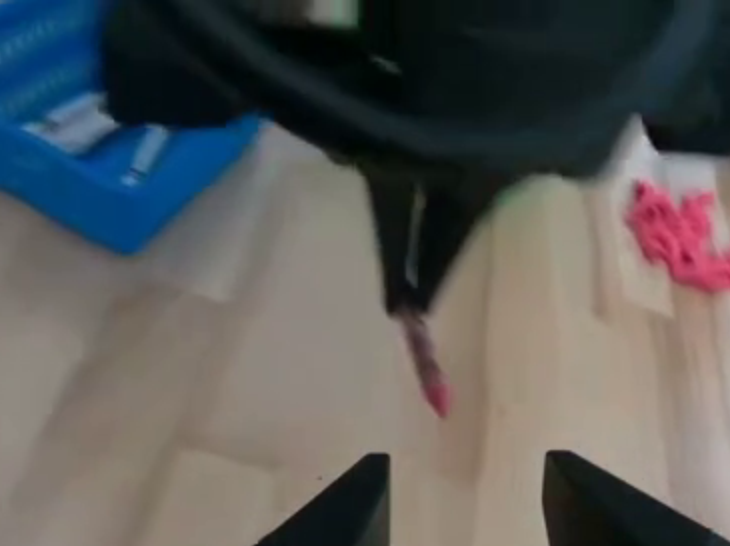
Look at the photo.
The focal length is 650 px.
What's the distance to the blue basket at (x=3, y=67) from the camera position?
=> roughly 11.8 inches
Looking at the image, does the blue basket sit to the right of the end effector? Answer yes or no.
=> no
